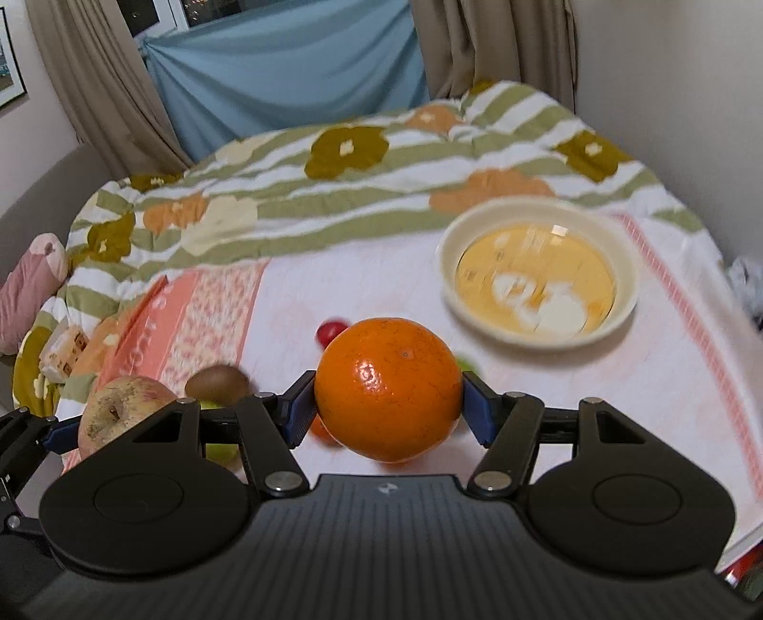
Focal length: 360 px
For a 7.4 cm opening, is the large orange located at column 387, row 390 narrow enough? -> yes
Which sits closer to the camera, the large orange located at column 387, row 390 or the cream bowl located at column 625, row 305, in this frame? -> the large orange
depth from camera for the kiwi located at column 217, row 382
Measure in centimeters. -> about 26.9 cm
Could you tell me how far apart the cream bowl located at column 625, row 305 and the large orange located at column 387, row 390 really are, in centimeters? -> about 24.4 cm
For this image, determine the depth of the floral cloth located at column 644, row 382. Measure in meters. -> about 0.231 m
